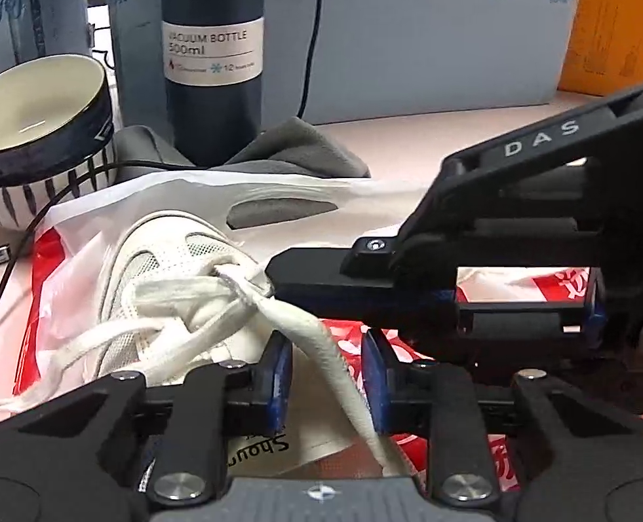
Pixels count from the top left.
Prompt: I'd like the distance from the camera to the spot at pixel (200, 150).
Response: 318 millimeters

Prompt: Which of these two is further from the camera: the spot at pixel (573, 90), the spot at pixel (501, 38)?
Response: the spot at pixel (573, 90)

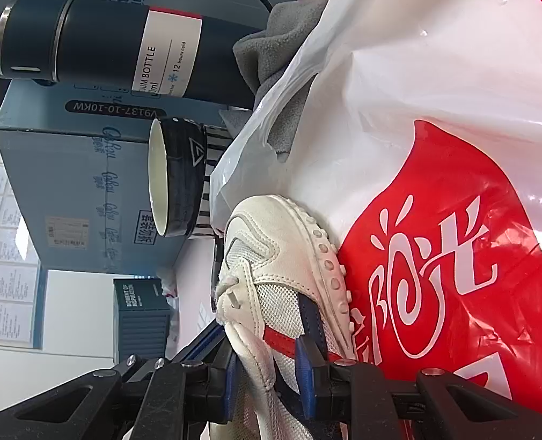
Prompt: I'd like the distance from the camera to the spot at pixel (116, 156).
Response: 448 millimeters

Prompt: Which of these two is further from the camera: the spot at pixel (47, 349), the spot at pixel (466, 92)?
Response: the spot at pixel (47, 349)

